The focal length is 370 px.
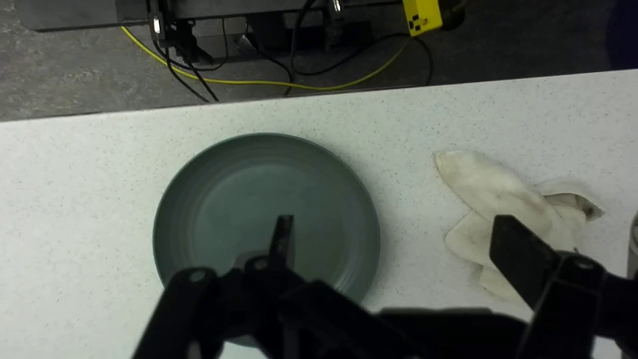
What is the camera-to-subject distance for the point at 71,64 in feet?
4.316

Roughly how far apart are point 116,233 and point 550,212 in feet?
1.646

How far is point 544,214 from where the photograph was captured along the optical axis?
40.4cm

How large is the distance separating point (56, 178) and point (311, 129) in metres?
0.305

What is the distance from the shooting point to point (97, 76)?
132.4 centimetres

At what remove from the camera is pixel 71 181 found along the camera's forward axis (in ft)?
1.410

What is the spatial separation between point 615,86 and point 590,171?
0.100m

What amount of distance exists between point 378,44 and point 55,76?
3.828 feet

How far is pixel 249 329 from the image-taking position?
4.59 inches

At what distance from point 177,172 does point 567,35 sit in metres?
1.471

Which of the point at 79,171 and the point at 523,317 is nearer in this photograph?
the point at 79,171

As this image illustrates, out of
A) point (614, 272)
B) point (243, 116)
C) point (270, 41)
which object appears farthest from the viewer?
point (270, 41)

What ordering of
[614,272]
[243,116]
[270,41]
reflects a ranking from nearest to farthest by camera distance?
[243,116] < [614,272] < [270,41]

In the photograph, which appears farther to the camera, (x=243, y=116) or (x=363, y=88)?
(x=363, y=88)

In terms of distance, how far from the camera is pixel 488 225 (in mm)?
446

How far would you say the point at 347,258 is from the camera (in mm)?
442

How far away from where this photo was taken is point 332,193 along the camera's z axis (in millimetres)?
434

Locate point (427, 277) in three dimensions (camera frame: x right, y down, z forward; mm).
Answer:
(136, 123, 460)

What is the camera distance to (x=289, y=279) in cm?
10.7

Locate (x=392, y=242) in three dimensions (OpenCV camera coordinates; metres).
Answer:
(0.089, 0.077, 0.451)

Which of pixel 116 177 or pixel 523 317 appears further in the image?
pixel 523 317

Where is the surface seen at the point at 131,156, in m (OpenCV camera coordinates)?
(-0.220, -0.028, 0.427)

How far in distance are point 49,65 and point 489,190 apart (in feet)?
5.017
